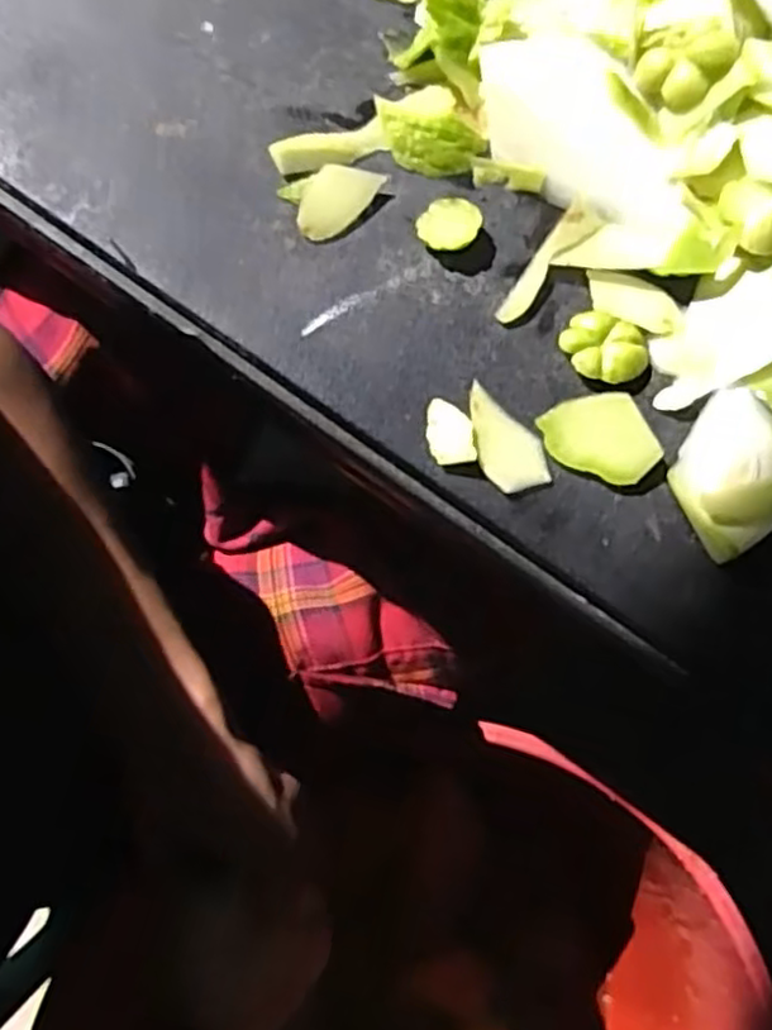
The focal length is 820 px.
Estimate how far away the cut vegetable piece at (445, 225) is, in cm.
37.8
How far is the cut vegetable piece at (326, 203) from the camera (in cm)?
38.1
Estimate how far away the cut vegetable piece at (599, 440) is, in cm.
35.3
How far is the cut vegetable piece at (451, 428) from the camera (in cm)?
35.3
